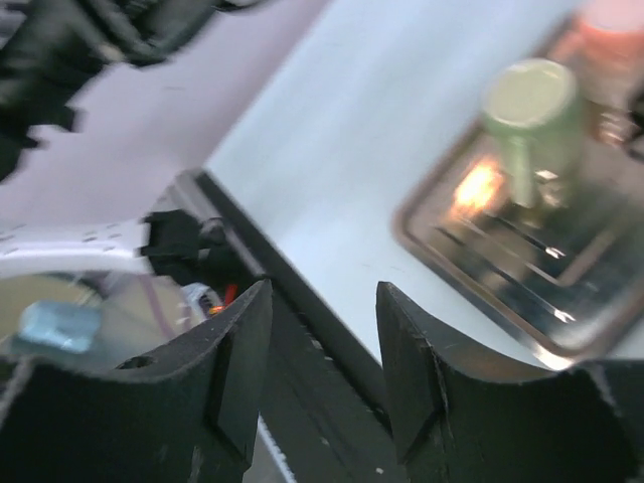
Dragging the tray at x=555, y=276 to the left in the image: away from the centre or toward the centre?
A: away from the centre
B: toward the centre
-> B
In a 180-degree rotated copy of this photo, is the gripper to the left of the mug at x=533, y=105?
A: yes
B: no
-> B
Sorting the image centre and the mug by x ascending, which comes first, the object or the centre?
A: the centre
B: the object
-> A
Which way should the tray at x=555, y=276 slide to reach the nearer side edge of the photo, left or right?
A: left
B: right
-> B
